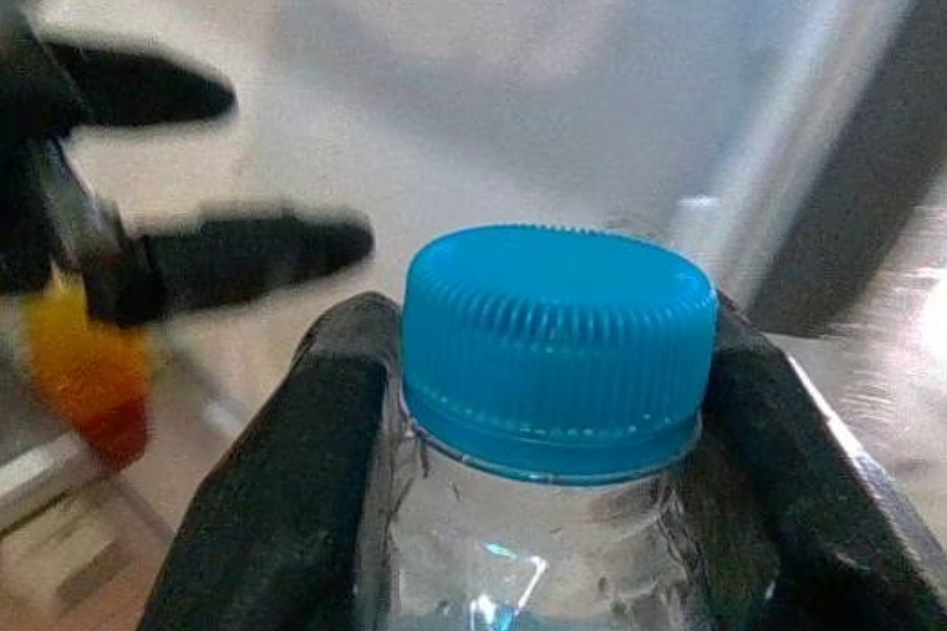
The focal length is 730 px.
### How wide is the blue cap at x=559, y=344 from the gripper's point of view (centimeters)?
It measures about 2.9 cm.

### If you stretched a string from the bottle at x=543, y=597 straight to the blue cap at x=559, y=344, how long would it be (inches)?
I get 1.1 in.

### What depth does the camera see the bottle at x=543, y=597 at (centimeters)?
7.1 cm from the camera.

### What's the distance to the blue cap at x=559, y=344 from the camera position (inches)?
The depth is 2.4 in.

